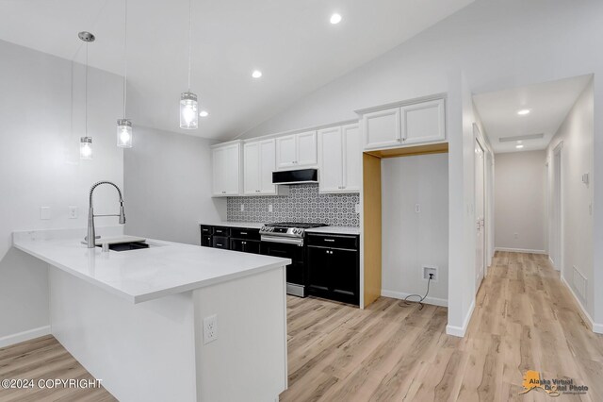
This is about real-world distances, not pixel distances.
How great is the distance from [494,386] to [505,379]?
144 millimetres

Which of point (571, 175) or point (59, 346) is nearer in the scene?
point (59, 346)

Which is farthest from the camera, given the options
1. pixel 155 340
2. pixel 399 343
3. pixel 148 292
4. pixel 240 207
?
pixel 240 207

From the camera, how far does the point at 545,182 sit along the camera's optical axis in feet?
23.1

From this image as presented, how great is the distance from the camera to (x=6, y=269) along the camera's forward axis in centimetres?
280

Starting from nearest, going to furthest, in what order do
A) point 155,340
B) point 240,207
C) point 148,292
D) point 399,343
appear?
1. point 148,292
2. point 155,340
3. point 399,343
4. point 240,207

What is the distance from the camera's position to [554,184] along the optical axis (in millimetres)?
5672

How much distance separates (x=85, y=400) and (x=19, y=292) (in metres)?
1.53

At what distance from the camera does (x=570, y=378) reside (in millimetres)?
2172

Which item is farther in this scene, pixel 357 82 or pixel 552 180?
pixel 552 180

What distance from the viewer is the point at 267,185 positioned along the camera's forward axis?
4.86 m

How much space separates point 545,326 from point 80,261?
13.1ft

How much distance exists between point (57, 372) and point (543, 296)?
204 inches

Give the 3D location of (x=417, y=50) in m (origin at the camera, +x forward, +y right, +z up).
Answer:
(3.88, 1.43, 1.85)

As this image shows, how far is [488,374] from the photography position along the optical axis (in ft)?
7.35

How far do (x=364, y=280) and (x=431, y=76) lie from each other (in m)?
2.56

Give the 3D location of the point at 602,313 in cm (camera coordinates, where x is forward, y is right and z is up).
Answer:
(287, 274, -102)

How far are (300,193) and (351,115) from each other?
4.50ft

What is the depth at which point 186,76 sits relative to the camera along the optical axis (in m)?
3.79

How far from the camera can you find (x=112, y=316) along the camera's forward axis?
6.56 ft

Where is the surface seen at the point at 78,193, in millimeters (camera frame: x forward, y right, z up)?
(3166, -2238, 71)

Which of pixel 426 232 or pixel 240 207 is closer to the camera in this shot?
pixel 426 232

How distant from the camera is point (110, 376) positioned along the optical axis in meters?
2.05
